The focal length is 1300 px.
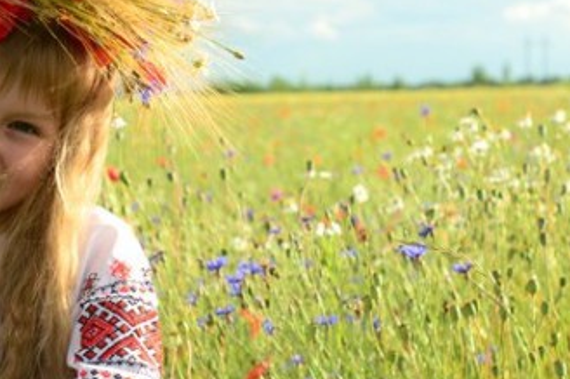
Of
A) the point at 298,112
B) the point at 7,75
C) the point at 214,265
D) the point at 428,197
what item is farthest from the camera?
the point at 298,112

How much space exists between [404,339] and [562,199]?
147 centimetres

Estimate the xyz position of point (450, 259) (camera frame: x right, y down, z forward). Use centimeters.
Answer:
(46, 19, 361)

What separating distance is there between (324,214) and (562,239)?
715 mm

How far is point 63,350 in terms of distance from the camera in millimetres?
2535

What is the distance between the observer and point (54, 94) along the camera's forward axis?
2.58 m

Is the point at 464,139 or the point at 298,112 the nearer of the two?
the point at 464,139

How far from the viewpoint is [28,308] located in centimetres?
255

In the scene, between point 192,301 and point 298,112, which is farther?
point 298,112

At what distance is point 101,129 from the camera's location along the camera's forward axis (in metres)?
2.71

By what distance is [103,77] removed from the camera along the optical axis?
2.66m

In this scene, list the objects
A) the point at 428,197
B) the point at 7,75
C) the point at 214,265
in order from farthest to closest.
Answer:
the point at 428,197
the point at 214,265
the point at 7,75

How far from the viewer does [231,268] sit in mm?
4185

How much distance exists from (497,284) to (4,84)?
108cm

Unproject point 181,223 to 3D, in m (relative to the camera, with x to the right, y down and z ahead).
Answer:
(-0.31, 0.10, 3.90)

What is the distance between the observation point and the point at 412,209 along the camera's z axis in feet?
15.0

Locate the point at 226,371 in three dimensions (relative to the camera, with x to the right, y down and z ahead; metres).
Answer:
(-0.15, 0.47, 3.41)

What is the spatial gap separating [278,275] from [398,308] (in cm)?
35

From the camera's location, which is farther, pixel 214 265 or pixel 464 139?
pixel 464 139

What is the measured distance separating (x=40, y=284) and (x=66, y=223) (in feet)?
0.46

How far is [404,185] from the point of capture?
12.5 feet

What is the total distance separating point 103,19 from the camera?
2560 millimetres

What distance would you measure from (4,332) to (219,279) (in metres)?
1.20
